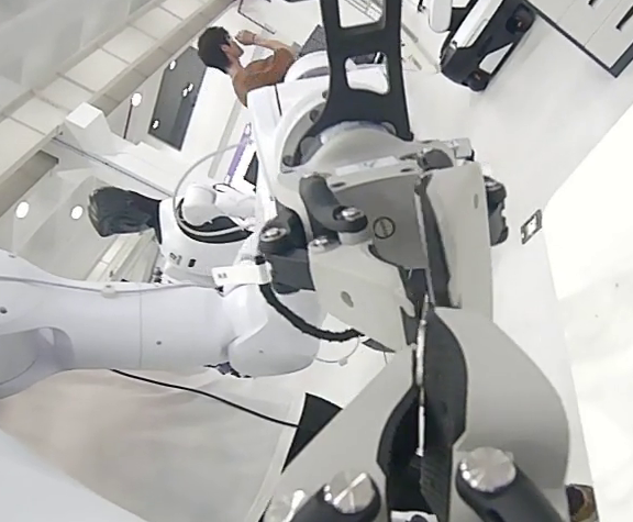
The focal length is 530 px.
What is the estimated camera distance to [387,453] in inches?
3.71

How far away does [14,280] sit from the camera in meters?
0.565

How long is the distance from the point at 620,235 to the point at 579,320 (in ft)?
0.266

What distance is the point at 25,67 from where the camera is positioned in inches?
210.10

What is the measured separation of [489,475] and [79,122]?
5.329 meters

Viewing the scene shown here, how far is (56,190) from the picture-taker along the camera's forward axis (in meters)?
4.873

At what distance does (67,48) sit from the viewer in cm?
568.8

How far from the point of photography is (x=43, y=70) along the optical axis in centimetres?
553.1

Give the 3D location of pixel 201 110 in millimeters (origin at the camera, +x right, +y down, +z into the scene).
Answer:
(-1074, -1486, 5685)

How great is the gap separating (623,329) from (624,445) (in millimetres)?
97

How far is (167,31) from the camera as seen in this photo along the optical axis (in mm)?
5968

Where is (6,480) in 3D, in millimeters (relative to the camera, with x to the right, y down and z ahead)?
(-228, 160, 390)

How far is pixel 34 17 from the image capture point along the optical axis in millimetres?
5134

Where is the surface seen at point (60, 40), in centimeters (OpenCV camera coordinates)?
(-236.3, -207.1, 556.7)

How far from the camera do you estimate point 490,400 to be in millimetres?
98
